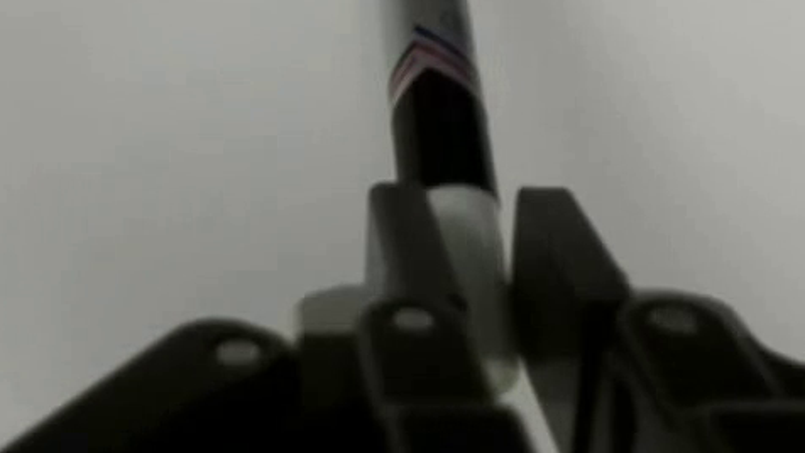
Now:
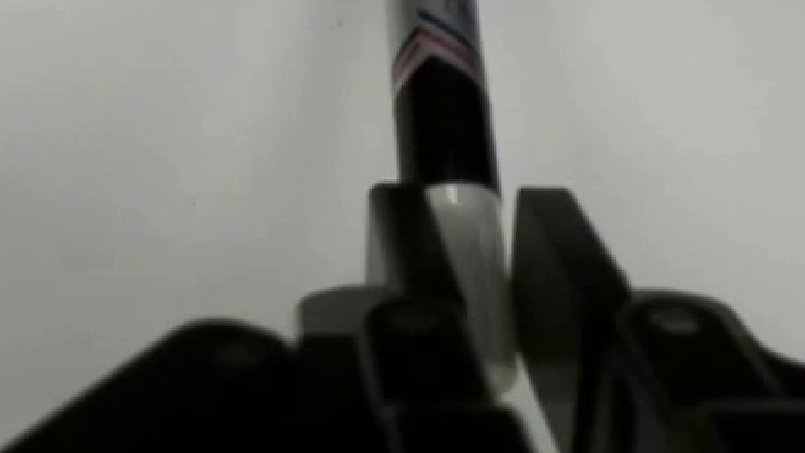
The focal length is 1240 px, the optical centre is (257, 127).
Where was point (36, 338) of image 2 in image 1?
out of view
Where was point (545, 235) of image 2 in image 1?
on the gripper
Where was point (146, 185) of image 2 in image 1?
out of view
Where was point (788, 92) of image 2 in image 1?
out of view
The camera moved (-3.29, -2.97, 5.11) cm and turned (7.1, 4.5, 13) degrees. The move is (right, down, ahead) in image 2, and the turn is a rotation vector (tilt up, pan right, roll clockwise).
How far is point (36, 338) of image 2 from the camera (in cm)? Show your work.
Match in image 1: out of view, so can't triangulate
Depth by eye ≈ 25.3 cm
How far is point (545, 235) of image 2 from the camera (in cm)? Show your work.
Match in image 1: it moves with the camera, so can't triangulate
Depth by eye ≈ 15.4 cm
